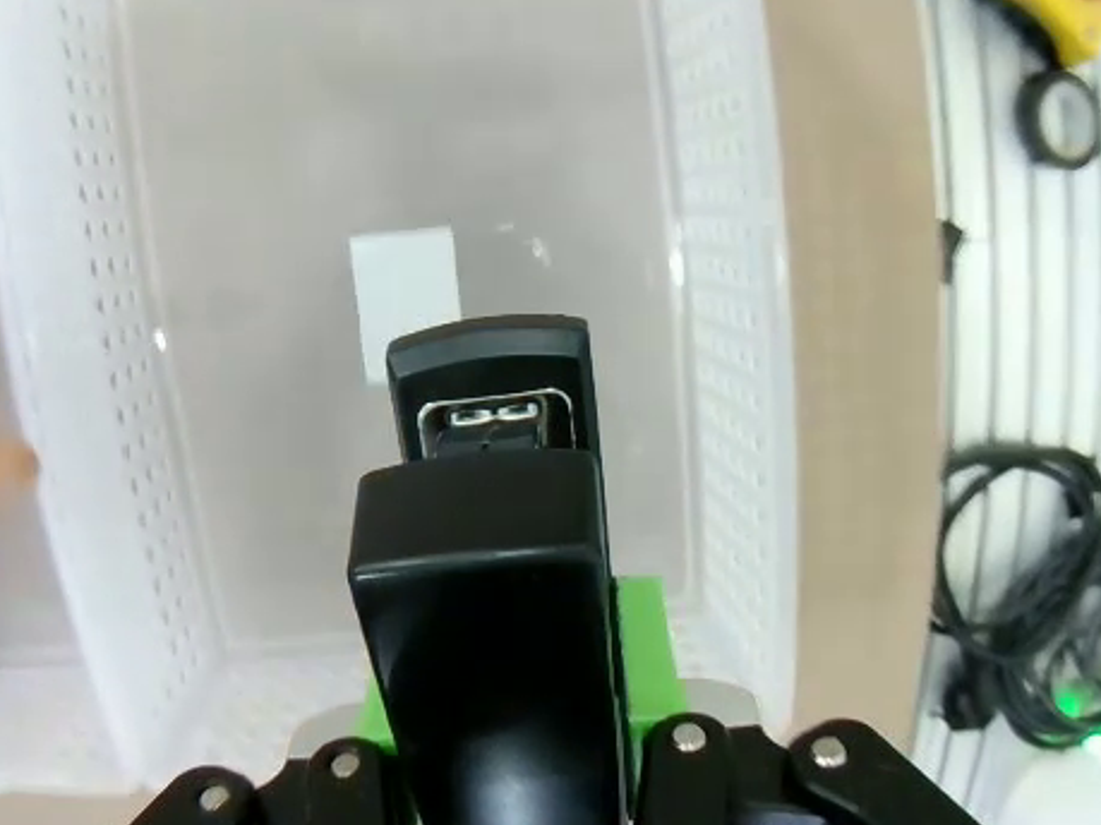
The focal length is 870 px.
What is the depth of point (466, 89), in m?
0.280
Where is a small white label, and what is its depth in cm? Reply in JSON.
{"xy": [401, 269], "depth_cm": 29.5}
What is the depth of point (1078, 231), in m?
0.411
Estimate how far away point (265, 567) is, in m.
0.321
